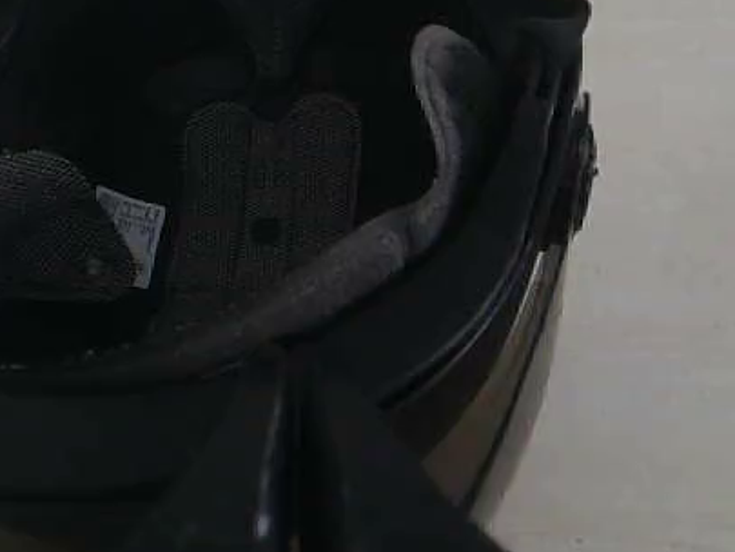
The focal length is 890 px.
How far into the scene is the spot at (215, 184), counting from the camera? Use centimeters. Roughly 37.0 centimeters
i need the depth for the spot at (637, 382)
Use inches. Roughly 13.3 inches
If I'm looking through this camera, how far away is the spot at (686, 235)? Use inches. Roughly 15.6 inches
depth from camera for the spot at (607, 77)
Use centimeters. Roughly 50.0 centimeters
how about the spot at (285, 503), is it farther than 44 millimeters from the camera Yes
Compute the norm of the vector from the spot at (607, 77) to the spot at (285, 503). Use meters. Roughly 0.448 meters
